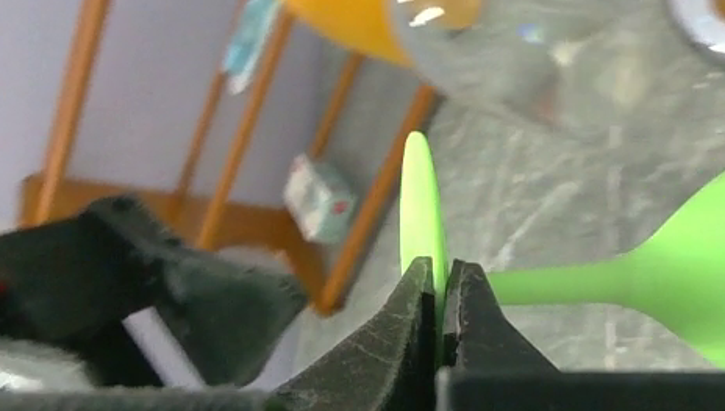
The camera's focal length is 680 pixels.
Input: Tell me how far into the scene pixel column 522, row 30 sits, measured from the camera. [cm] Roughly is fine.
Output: 22 centimetres
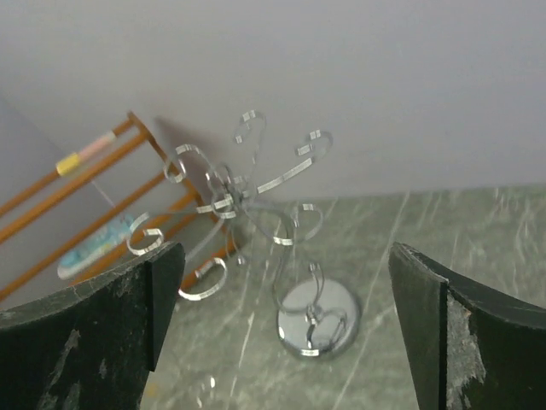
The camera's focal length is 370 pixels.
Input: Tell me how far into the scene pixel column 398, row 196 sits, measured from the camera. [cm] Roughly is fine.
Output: 74 centimetres
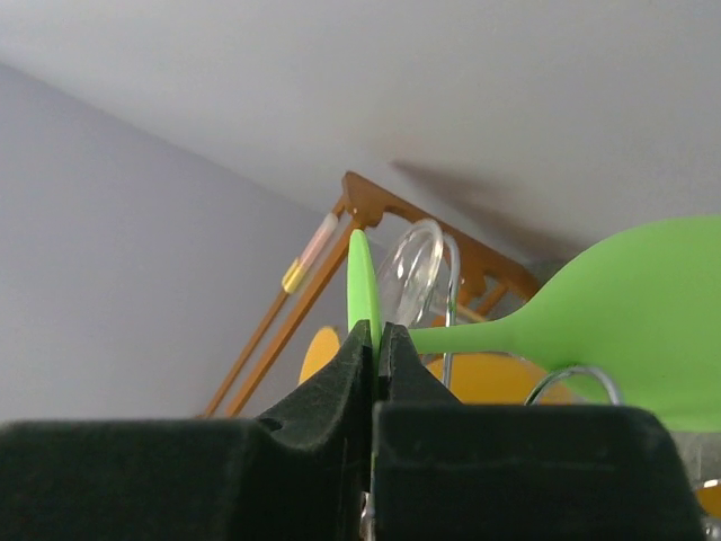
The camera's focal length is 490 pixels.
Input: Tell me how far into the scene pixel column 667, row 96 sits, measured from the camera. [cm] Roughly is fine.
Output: 32 centimetres
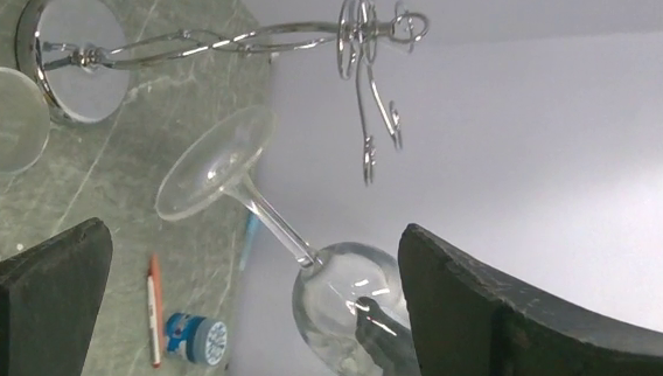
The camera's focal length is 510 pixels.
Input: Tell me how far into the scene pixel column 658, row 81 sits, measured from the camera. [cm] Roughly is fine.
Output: 86 centimetres
